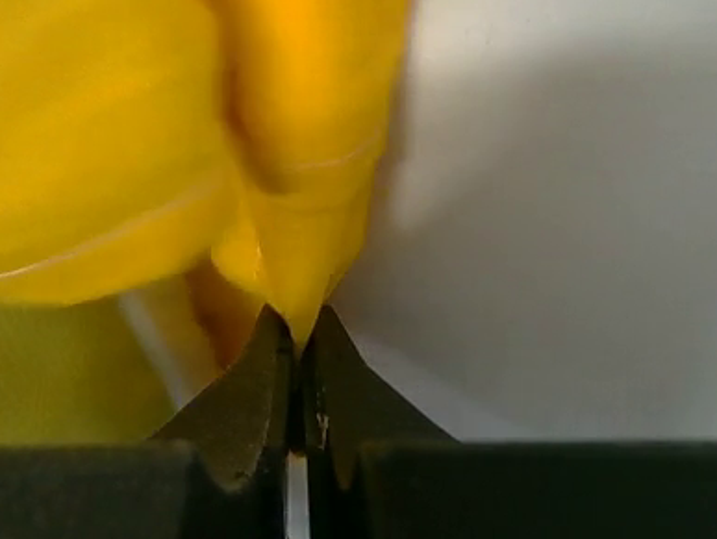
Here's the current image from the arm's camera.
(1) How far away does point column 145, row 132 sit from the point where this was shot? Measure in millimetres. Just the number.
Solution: 107
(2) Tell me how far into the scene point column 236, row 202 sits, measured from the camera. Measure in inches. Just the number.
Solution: 4.6
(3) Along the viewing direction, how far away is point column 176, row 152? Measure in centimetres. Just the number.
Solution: 11.0
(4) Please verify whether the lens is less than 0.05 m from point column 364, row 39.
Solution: No.
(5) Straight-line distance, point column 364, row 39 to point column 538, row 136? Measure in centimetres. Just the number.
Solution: 3.0
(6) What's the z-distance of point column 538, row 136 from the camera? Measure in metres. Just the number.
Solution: 0.109
